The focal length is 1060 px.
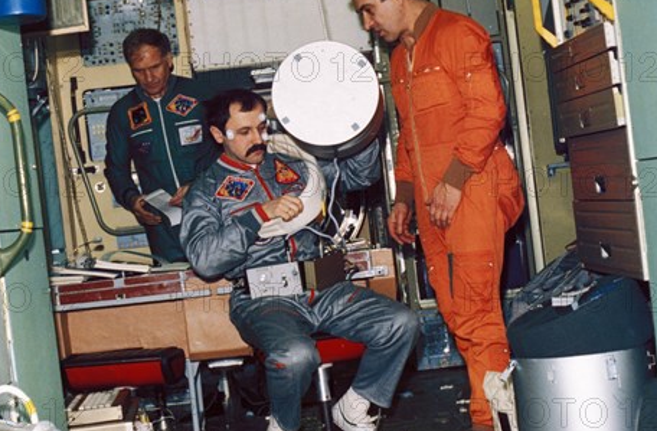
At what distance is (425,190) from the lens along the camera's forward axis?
4263mm

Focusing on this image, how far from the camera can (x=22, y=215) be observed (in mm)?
3174

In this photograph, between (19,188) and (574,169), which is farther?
(574,169)

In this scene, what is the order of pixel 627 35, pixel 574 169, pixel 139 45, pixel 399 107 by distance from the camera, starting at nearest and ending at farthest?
pixel 627 35 < pixel 574 169 < pixel 399 107 < pixel 139 45

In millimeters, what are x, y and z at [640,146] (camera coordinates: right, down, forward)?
(913, -202, 3106)

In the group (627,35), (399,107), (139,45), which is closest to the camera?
(627,35)

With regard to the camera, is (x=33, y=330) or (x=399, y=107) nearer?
(x=33, y=330)

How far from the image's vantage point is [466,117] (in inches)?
162

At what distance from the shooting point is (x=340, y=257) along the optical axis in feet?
14.4

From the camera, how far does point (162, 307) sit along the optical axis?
4.66 meters

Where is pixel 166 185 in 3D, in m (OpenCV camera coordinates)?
(-0.85, -0.16, 5.57)

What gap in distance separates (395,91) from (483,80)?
1.56 ft

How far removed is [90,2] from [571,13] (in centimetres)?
323

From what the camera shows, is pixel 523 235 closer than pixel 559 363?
No

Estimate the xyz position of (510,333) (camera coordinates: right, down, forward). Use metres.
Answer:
(0.58, 0.38, 3.39)

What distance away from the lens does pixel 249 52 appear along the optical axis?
584 cm

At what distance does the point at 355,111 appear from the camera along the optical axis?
4053mm

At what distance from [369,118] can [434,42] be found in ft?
1.52

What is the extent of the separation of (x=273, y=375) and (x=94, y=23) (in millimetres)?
2886

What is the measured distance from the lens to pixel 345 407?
4.22 metres

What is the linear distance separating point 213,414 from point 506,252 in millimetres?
1822

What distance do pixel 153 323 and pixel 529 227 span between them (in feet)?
7.23

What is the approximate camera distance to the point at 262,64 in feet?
19.1
